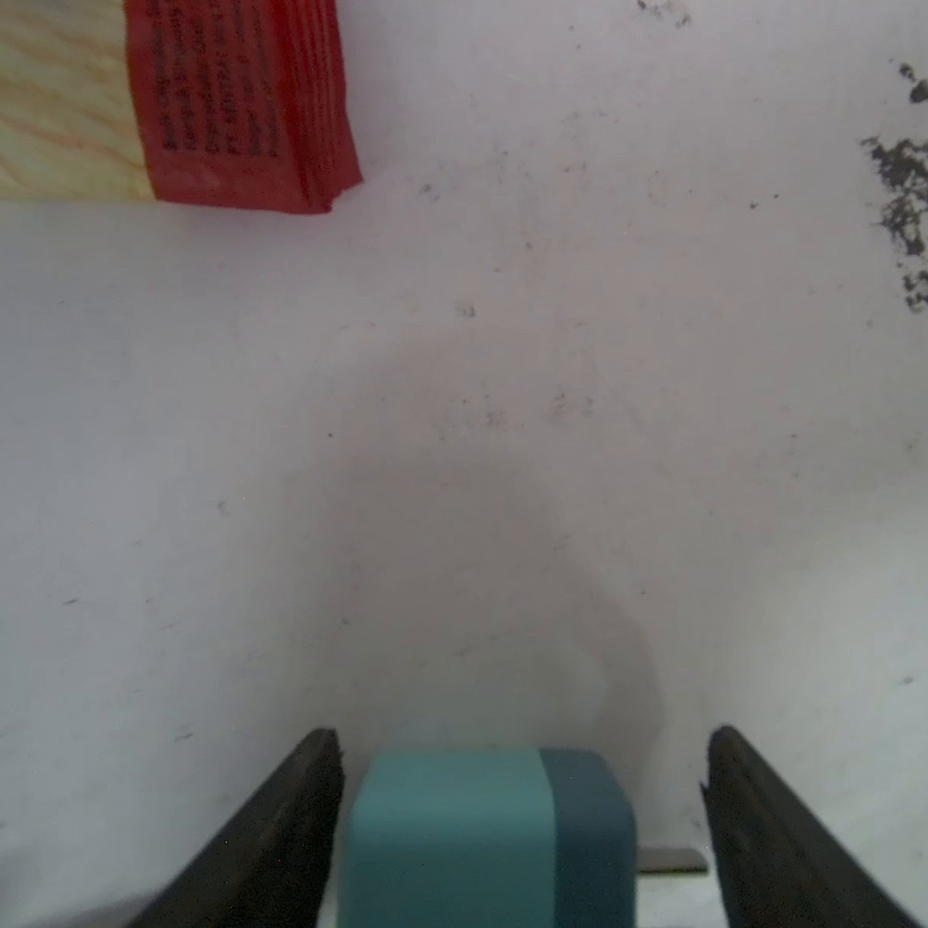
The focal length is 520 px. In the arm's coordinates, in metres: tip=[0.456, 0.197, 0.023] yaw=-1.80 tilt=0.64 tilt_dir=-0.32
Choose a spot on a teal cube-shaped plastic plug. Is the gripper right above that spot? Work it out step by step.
Teal cube-shaped plastic plug: pixel (484, 836)
Going straight down, the gripper lands at: (520, 752)
Error right in the image ~ -0.006 m
Error up in the image ~ -0.005 m
Image right, in the arm's axes = (cos(yaw), sin(yaw)) = (cos(-1.80), sin(-1.80)) = (-0.227, -0.974)
Image up, in the arm's axes = (-sin(yaw), cos(yaw)) = (0.974, -0.227)
Move = error right * image right + error up * image up = -0.006 * (-0.227, -0.974) + (-0.005) * (0.974, -0.227) = (-0.004, 0.007) m
Goal = tip + move = (0.456, 0.197) + (-0.004, 0.007) = (0.452, 0.204) m
Length of the move = sqrt((-0.004)**2 + 0.007**2) = 0.008 m
Lined up (within 0.02 m)? 0.008 < 0.02, so yes
